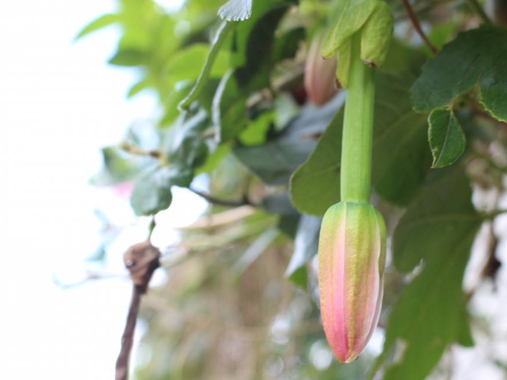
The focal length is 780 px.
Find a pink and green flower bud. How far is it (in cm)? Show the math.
Location: (352, 276)
Opposite edges: (347, 362), (353, 201)
Size in pixels = sqrt((353 - 347)^2 + (362 - 201)^2) = 161 px
True size: about 4.4 cm
Depth = focal length * true size / size in pixels = 780 * 4.4 / 161 = 21.3 cm
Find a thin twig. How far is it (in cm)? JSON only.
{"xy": [126, 348], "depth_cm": 27.4}
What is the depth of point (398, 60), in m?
0.356
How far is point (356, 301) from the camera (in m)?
0.213
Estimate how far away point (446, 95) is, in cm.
24.5
